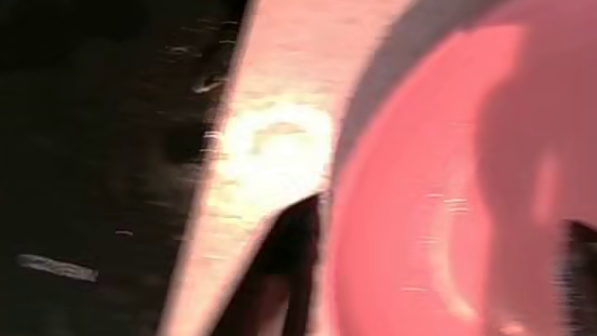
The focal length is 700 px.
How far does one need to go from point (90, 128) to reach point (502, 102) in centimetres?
12.9

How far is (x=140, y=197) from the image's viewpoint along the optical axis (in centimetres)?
23.3

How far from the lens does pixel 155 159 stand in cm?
22.9

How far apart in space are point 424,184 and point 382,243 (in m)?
0.026

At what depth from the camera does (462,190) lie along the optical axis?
0.780ft

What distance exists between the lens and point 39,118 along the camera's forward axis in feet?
0.730

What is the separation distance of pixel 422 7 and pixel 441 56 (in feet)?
0.053

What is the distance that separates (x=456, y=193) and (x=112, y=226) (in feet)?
0.377

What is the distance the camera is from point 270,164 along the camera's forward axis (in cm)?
23.2

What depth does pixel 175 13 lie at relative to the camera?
21.3 centimetres

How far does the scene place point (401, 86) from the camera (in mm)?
222

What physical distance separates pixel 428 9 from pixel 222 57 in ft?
0.207

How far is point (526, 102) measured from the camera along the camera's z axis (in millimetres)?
227

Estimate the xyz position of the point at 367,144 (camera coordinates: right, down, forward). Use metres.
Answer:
(0.022, -0.007, 0.228)

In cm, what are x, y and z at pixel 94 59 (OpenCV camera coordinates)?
(-5.9, -3.0, 21.7)

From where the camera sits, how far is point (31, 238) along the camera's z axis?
236 millimetres

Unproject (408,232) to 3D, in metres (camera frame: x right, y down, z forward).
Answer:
(0.039, 0.023, 0.243)

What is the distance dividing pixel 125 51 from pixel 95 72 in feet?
0.037
